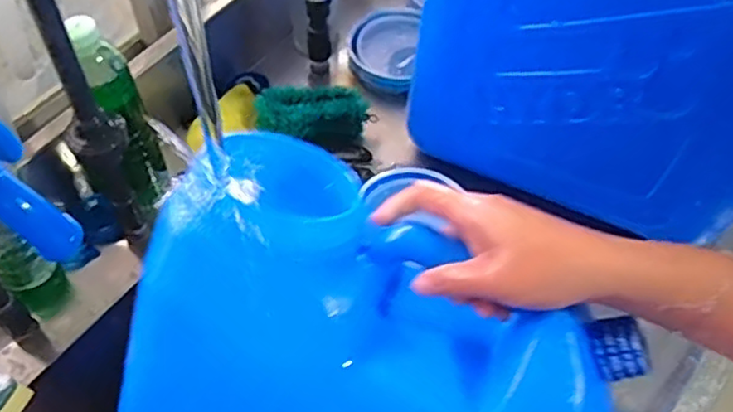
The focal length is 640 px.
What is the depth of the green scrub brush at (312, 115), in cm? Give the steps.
Edges: (256, 116), (370, 116)
Actual size across the line of sight ~ 12.7 cm
Apparent size = 370 - 256 = 114 px
Depth = focal length * actual size / apparent size = 640 * 12.7 / 114 = 71.3 cm
